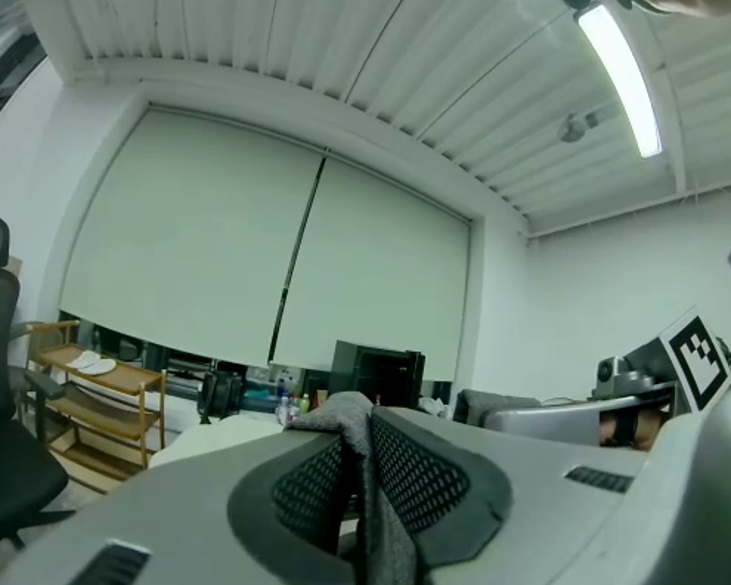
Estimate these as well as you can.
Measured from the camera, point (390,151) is 1.72 metres away.
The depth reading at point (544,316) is 2.31 metres.
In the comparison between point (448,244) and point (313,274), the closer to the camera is point (313,274).
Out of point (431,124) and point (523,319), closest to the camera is point (431,124).
